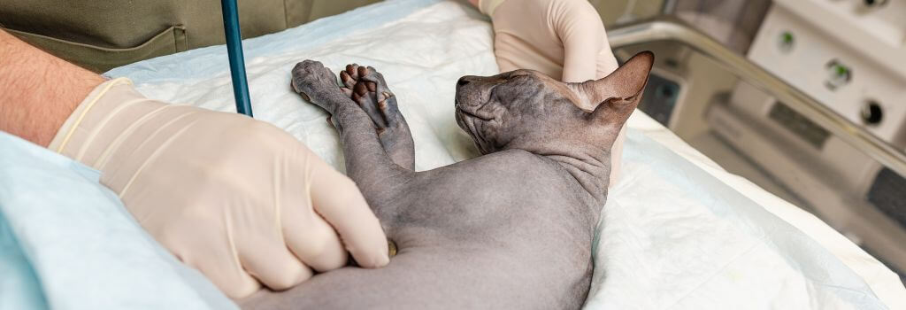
Distance of the latex glove at (223,190) from the lens?
a: 75.2 cm
b: 268.6 cm
c: 142.1 cm
d: 39.8 cm
d
